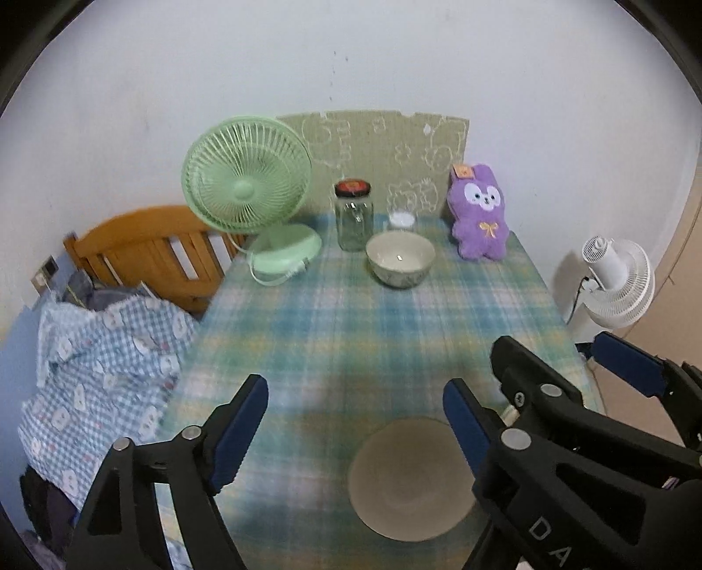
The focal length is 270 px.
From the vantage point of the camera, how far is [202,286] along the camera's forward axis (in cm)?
82.2

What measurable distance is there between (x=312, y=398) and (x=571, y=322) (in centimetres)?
119.4

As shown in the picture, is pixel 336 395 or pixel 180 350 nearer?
pixel 336 395

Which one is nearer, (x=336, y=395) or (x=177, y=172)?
(x=336, y=395)

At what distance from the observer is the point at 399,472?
0.234m

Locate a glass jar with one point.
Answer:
(353, 219)

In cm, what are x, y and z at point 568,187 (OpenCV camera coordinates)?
(59.1, -32.9, 51.4)

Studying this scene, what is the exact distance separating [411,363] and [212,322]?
36.0 cm

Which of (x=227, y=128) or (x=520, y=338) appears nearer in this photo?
(x=227, y=128)

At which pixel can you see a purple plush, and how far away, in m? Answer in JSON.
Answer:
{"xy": [481, 213], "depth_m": 0.498}

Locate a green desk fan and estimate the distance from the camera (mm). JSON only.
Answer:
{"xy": [248, 197], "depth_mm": 366}

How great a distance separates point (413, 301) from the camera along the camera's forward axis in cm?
46.9

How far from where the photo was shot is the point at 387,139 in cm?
50.8

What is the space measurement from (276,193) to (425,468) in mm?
416

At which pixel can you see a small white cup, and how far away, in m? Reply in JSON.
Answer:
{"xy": [402, 218], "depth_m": 0.527}

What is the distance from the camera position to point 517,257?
0.550m

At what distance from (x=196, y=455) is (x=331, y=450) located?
279 millimetres

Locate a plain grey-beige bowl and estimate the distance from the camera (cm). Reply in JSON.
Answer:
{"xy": [410, 480], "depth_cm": 22.9}

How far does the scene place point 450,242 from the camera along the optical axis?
589mm

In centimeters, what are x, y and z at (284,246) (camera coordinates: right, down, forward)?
(-15.2, -12.8, 56.1)

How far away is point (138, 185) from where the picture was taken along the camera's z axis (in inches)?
21.44

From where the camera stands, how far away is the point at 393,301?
0.471m
